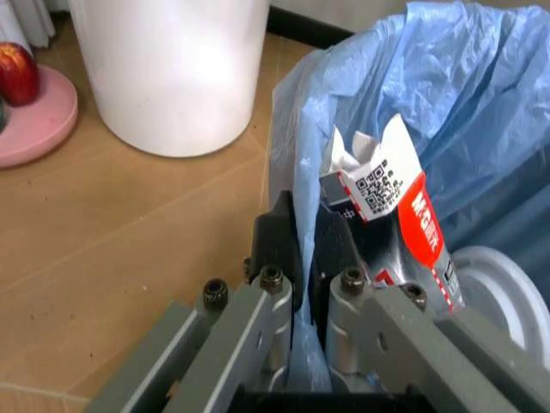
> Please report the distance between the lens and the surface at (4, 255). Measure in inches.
15.3 inches.
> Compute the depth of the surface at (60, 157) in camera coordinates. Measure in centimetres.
48.8 centimetres.
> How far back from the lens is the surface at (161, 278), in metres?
0.419 metres.
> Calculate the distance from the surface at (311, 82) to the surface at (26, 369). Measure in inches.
16.6 inches.
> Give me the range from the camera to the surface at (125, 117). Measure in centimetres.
49.2 centimetres.
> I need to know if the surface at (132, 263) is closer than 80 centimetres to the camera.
Yes.
